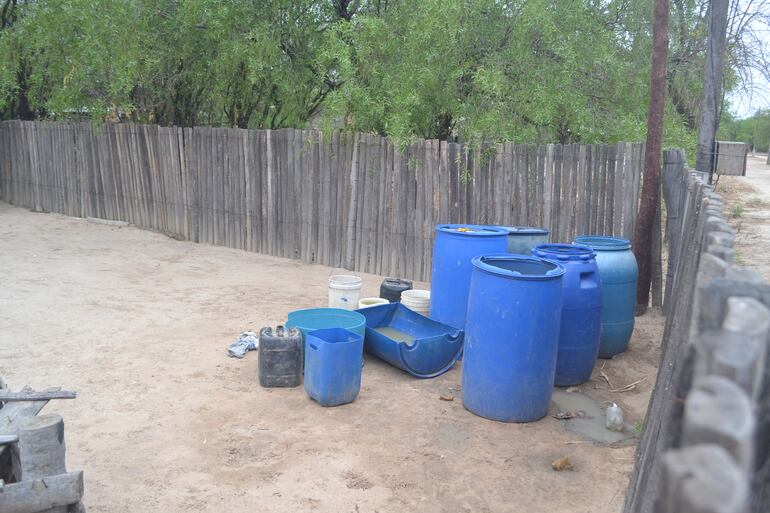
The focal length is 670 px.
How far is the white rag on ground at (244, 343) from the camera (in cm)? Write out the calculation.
Edges: (227, 354), (257, 336)
Real size ≈ 31.4 cm
Size in the image = sqrt((257 - 227)^2 + (354 - 336)^2) = 35 px
Depth = focal length * real size / size in the image = 670 * 31.4 / 35 = 601.1 cm
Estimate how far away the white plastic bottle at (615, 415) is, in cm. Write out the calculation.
Edges: (615, 402), (615, 430)
Real size ≈ 19.9 cm
Size in the image = 430 - 402 = 28 px
Depth = focal length * real size / size in the image = 670 * 19.9 / 28 = 476.2 cm
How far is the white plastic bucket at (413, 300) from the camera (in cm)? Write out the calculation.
Edges: (400, 301), (430, 301)
Real size ≈ 29.2 cm
Size in the image = 430 - 400 = 30 px
Depth = focal length * real size / size in the image = 670 * 29.2 / 30 = 652.1 cm
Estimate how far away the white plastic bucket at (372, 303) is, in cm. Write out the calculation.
Edges: (358, 306), (388, 300)
Real size ≈ 30.8 cm
Size in the image = sqrt((388 - 358)^2 + (306 - 300)^2) = 31 px
Depth = focal length * real size / size in the image = 670 * 30.8 / 31 = 665.7 cm
